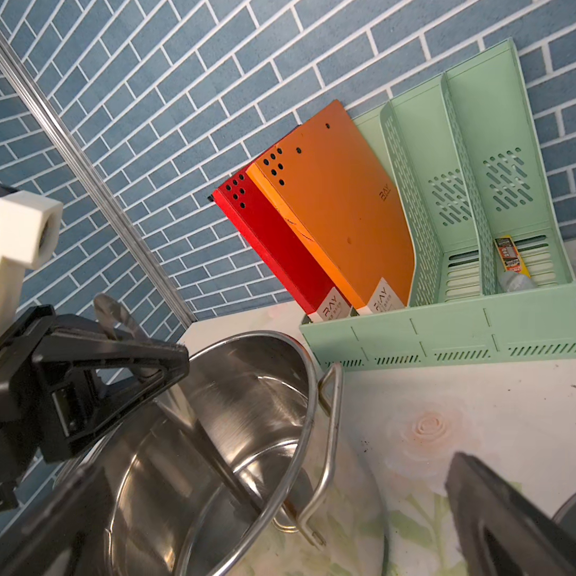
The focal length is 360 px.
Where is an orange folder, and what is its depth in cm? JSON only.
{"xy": [321, 176], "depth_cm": 46.5}
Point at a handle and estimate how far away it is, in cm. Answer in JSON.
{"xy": [335, 375], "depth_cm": 27.8}
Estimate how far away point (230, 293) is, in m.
0.952
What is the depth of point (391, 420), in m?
0.436
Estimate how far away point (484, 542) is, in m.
0.078
